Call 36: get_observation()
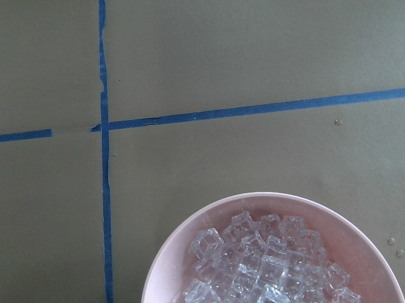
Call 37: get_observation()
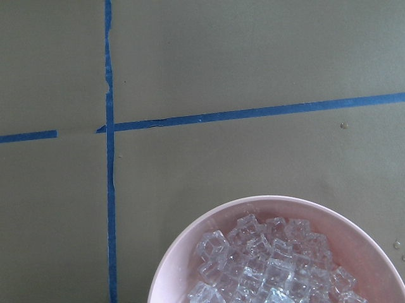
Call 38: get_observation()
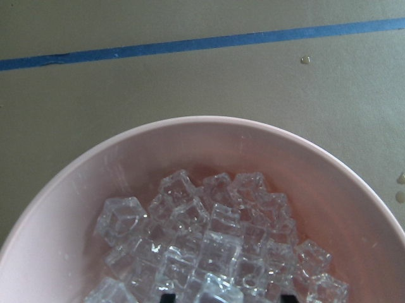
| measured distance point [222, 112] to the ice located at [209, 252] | 11.7 centimeters. |
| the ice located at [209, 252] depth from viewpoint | 18.1 centimeters. |
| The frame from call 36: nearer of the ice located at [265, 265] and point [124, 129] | The ice located at [265, 265]. |
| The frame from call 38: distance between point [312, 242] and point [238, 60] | 15.8 centimeters. |
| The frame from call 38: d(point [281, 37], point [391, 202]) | 16.5 centimeters. |
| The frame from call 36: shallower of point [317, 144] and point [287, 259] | Point [287, 259]. |
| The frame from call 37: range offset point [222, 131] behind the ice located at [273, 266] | 7.1 centimeters. |
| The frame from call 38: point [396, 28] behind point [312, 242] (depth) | 6.5 centimeters. |
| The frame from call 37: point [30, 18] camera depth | 40.6 centimeters. |
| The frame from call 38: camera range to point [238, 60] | 25.5 centimeters. |
